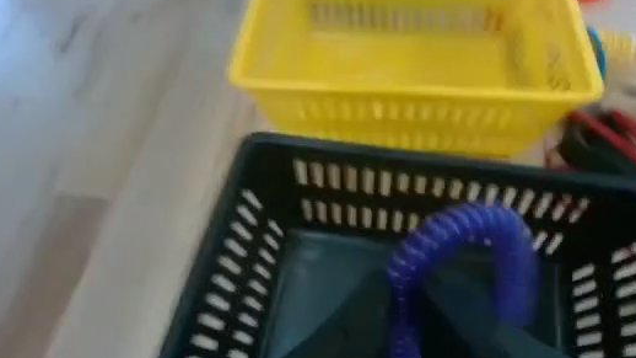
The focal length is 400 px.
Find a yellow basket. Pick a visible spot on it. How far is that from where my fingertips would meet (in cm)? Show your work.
Where the fingertips would meet: at (405, 286), depth ≈ 11.0 cm
Yellow basket: at (446, 71), depth ≈ 23.7 cm
Forward = object depth − fingertip depth = 23.7 − 11.0 = 12.7 cm
Right of the fingertips ≈ 3.6 cm
Down from the fingertips ≈ -10.5 cm
Straight-line distance = √(forward² + right² + down²) = √(12.7² + 3.6² + (-10.5)²) = 16.9 cm
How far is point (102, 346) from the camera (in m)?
0.166
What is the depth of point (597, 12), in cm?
26.5
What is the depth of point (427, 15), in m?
0.239
